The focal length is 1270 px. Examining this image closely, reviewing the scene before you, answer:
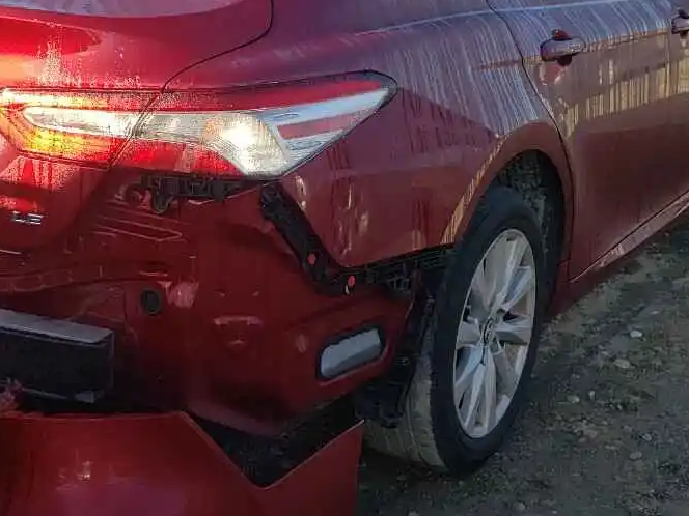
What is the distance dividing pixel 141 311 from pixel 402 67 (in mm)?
789

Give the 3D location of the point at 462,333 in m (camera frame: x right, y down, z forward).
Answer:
(0.28, 0.18, 3.12)

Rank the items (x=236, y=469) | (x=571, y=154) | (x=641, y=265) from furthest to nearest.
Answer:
1. (x=641, y=265)
2. (x=571, y=154)
3. (x=236, y=469)

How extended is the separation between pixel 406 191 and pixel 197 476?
2.57ft

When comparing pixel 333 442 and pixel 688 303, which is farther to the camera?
pixel 688 303

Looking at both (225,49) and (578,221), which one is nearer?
(225,49)

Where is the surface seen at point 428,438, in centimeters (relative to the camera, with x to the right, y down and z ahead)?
(19, 43, 310)

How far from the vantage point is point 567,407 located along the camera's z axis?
388 centimetres

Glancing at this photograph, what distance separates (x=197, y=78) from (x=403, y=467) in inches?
62.2

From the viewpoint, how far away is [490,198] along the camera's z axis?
120 inches

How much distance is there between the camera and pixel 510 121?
3048 millimetres

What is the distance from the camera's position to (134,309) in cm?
221

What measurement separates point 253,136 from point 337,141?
0.73ft

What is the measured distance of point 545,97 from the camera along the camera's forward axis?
10.7 feet

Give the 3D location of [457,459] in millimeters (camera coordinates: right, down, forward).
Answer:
(274, 500, 3230)

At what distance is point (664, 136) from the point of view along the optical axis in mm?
4308

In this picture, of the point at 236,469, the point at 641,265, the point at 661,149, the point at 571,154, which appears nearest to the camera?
the point at 236,469

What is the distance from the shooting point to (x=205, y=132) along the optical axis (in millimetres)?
2155

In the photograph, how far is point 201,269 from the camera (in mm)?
2188

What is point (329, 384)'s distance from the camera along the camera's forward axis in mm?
2501

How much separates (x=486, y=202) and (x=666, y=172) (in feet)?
5.34

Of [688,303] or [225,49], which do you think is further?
[688,303]

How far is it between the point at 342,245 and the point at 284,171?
246 millimetres
